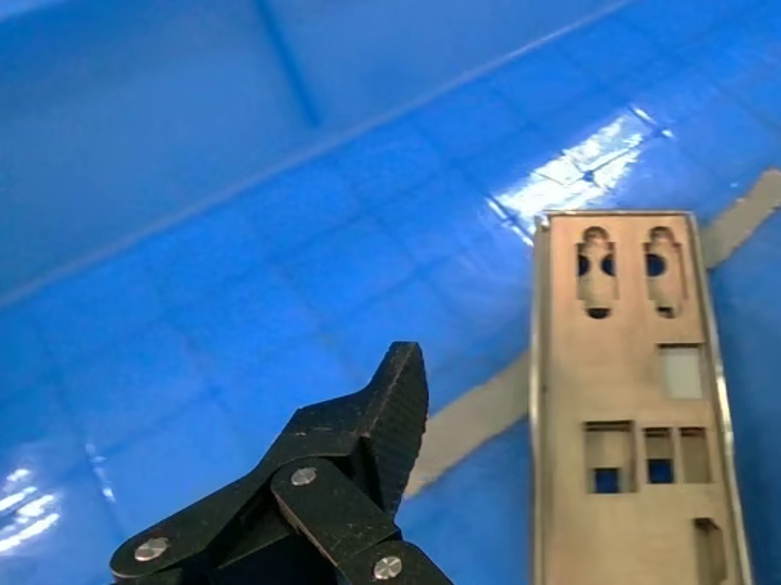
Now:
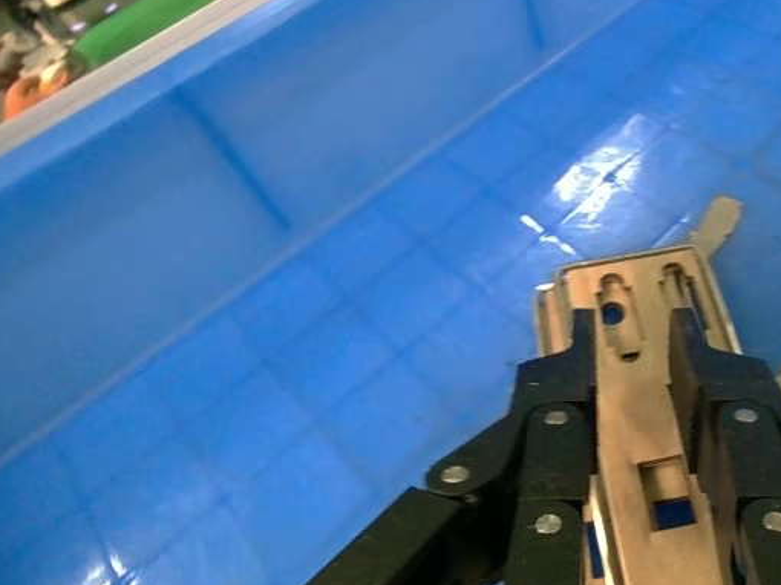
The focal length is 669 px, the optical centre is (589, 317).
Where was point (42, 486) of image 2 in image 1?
[9, 350]
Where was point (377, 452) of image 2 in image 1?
hidden
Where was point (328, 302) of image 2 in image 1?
[348, 209]
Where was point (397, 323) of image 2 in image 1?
[420, 242]
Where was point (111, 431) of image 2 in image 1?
[94, 304]
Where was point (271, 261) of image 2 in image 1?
[292, 158]
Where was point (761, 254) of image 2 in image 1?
out of view
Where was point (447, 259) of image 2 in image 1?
[481, 186]
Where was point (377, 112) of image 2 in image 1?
[429, 22]
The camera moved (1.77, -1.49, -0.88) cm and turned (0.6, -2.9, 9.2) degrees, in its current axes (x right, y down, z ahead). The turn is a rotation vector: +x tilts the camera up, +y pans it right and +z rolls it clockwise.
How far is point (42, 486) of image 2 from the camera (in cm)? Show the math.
In image 1: (9, 350)
Lens distortion: too large to triangulate
Estimated depth ≈ 19.7 cm
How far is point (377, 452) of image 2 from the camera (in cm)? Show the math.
In image 1: hidden, so can't triangulate
Estimated depth ≈ 18.9 cm
